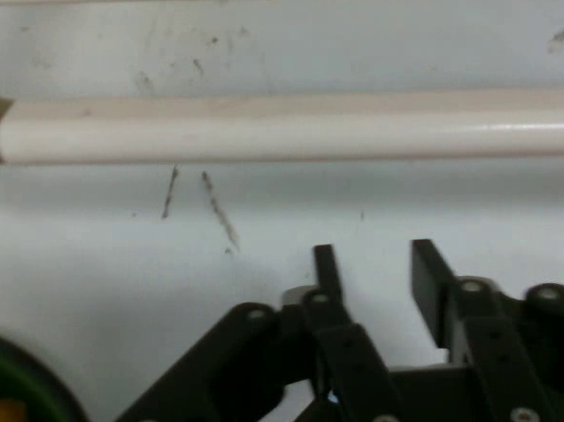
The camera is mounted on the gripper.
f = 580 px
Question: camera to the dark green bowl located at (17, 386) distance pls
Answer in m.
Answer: Estimated at 0.21 m.

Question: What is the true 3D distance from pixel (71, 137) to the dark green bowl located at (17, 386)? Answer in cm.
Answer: Around 10 cm, point to point.

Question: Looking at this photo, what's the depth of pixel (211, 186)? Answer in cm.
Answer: Maybe 28 cm.

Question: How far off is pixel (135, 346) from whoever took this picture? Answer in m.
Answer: Close to 0.26 m.

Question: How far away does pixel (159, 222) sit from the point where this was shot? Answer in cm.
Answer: Looks like 28 cm.

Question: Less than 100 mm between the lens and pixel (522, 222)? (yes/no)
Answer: No.

